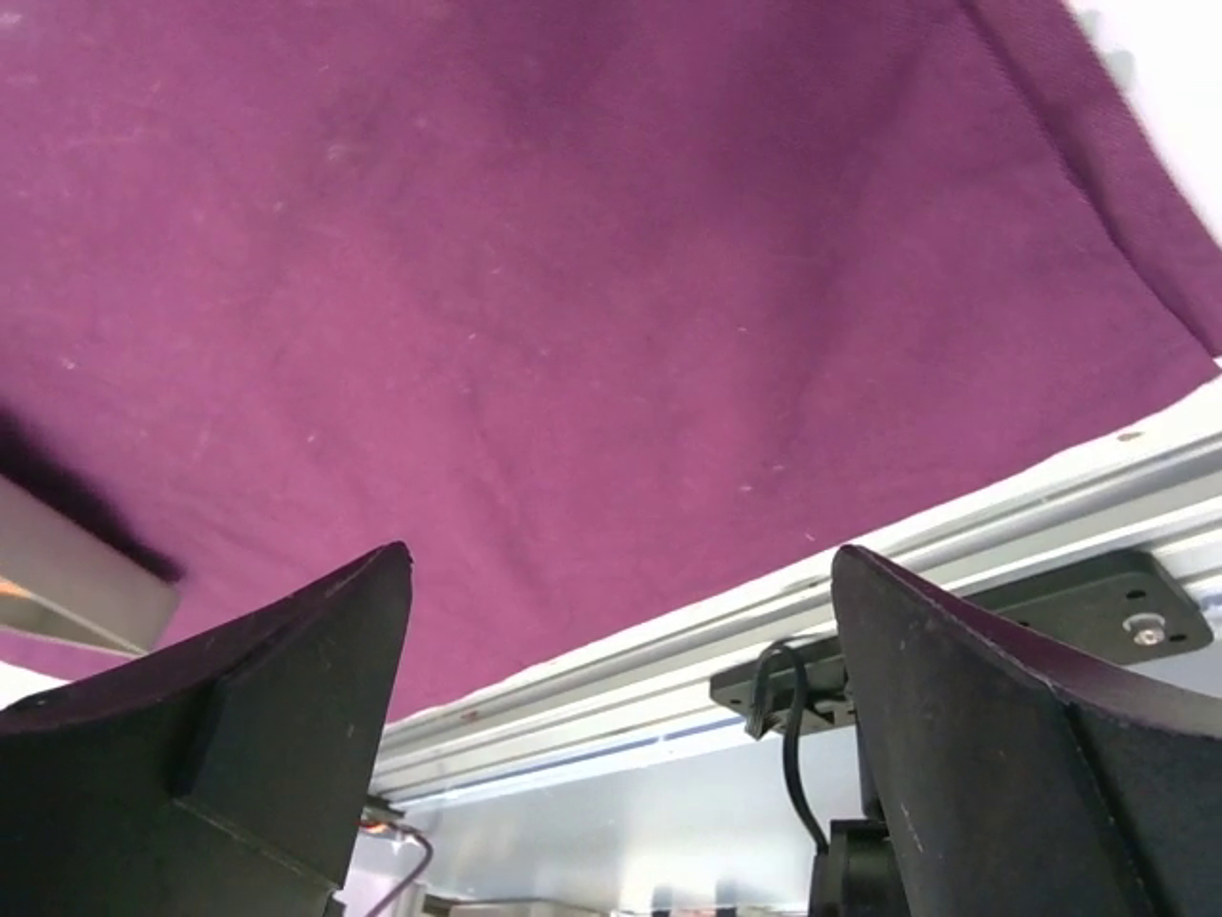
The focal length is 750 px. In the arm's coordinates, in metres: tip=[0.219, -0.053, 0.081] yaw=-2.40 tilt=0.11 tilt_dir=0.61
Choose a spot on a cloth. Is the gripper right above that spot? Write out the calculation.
Cloth: pixel (617, 304)
Going straight down, the gripper lands at: (652, 328)
Error right in the picture: about -0.009 m
Error up in the picture: about 0.007 m
Picture right, in the arm's axes = (cos(yaw), sin(yaw)) = (cos(-2.40), sin(-2.40)) = (-0.737, -0.675)
Picture up, in the arm's axes = (-sin(yaw), cos(yaw)) = (0.675, -0.737)
Move = error right * picture right + error up * picture up = -0.009 * (-0.737, -0.675) + 0.007 * (0.675, -0.737) = (0.011, 0.001) m
Target = tip + move = (0.219, -0.053) + (0.011, 0.001) = (0.230, -0.052) m
Distance to move = sqrt(0.011^2 + 0.001^2) = 0.011 m
Lined up (within 0.02 m)? 0.011 < 0.02, so yes
